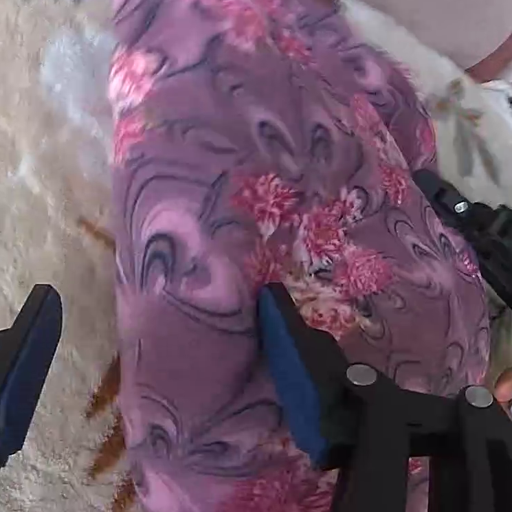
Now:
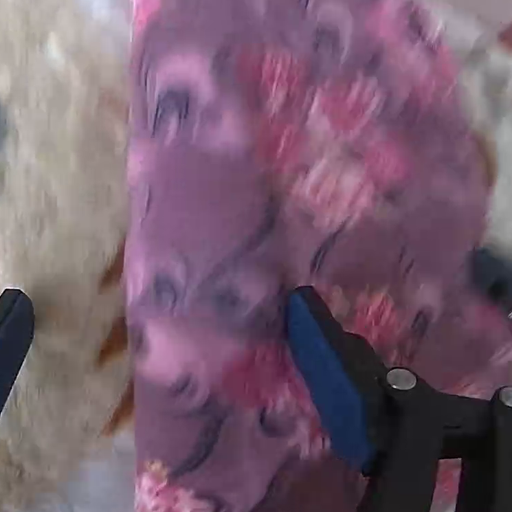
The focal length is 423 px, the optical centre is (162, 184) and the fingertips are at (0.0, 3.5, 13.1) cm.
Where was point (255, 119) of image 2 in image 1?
[245, 262]
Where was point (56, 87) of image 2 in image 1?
[32, 212]
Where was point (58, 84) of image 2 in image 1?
[33, 208]
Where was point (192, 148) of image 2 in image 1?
[182, 300]
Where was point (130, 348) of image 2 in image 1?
[125, 472]
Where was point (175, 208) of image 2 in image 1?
[166, 360]
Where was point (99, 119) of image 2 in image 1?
[80, 249]
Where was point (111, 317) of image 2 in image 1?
[101, 437]
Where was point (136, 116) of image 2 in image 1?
[123, 259]
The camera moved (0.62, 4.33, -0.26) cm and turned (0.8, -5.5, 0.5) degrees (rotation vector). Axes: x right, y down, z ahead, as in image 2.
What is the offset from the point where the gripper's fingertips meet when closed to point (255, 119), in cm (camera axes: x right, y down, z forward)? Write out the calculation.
Match in image 1: (245, 262)
Lens distortion: small
Corrected for the turn = (245, 262) rotated by (-0.8, 5.5, -0.5) degrees = (289, 269)
Disparity in y = 269 - 119 = 150 px
Pixels from centre = 269 - 184 = 85 px
Depth = (focal length * move down - pixels from centre * move ahead) / disparity = (423 * 4.33 - 85 * (-0.26)) / 150 = (1831.59 - (-22.1)) / 150 = 1853.69 / 150 = 12.4 cm
Right of the camera = (x - centre x) * depth / focal length = (255 - 162) * 12.4 / 423 = 2.7 cm
Down from the camera = (y - centre y) * depth / focal length = (119 - 184) * 12.4 / 423 = -1.9 cm
Offset = (right, down, depth) - fingertips = (2.7, -1.9, 12.4) - (0.0, 3.5, 13.1) = (2.7, -5.4, -0.7) cm
Would the fingertips close on that exact spot? no
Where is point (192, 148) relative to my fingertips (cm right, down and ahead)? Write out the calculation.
Match in image 1: (182, 300)
Lens distortion: small
Corrected for the turn = (182, 300) rotated by (-0.8, 5.5, -0.5) degrees = (224, 307)
Disparity in y = 307 - 148 = 159 px
Pixels from centre = 307 - 184 = 123 px
Depth = (focal length * move down - pixels from centre * move ahead) / disparity = (423 * 4.33 - 123 * (-0.26)) / 159 = (1831.59 - (-31.98)) / 159 = 1863.57 / 159 = 11.7 cm
Right of the camera = (x - centre x) * depth / focal length = (192 - 162) * 11.7 / 423 = 0.8 cm
Down from the camera = (y - centre y) * depth / focal length = (148 - 184) * 11.7 / 423 = -1.0 cm
Offset = (right, down, depth) - fingertips = (0.8, -1.0, 11.7) - (0.0, 3.5, 13.1) = (0.8, -4.5, -1.4) cm
Would the fingertips close on that exact spot? no
